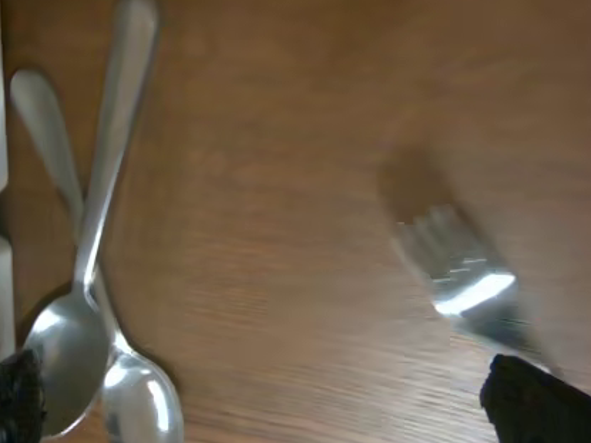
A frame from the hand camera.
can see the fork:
1.
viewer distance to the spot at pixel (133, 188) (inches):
7.3
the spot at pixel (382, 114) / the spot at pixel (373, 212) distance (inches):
1.4
